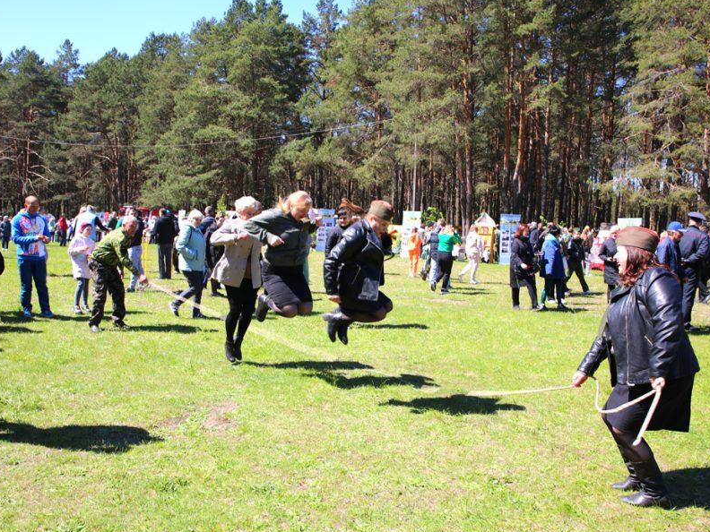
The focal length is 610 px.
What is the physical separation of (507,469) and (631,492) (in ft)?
2.90

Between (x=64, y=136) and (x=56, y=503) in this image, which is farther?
(x=64, y=136)

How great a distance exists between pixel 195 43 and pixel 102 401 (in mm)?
57744

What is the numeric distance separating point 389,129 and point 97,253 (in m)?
34.6

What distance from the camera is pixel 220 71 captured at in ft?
174

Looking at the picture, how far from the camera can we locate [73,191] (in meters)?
68.1

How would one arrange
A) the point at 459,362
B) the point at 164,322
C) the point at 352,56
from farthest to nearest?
the point at 352,56, the point at 164,322, the point at 459,362

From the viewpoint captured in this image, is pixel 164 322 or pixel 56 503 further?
pixel 164 322

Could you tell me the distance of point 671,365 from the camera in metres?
3.99

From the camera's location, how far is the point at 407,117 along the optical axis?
3583 centimetres

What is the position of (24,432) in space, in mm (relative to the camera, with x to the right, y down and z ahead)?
(-2836, 1427, 5168)

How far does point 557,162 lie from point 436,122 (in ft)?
64.7

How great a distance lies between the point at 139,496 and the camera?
161 inches

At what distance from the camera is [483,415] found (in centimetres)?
608

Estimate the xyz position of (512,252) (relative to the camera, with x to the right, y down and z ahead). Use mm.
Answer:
(3658, -324, 14168)

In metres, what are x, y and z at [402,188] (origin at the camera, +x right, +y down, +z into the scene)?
(4.05, -6.57, 51.47)

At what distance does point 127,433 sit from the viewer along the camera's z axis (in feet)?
17.1

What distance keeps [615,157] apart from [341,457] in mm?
40523

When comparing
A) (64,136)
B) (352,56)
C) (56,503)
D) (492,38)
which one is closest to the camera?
(56,503)

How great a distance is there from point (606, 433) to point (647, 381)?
1.84m

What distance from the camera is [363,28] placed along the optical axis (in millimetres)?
45338

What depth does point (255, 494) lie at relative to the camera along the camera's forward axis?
4189 millimetres
